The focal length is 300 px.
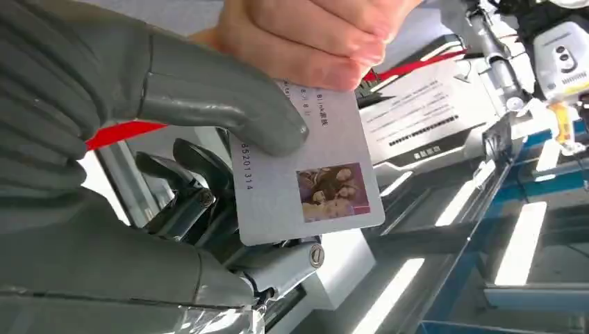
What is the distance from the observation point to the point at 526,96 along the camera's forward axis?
168.2 cm

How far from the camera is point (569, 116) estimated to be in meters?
1.50
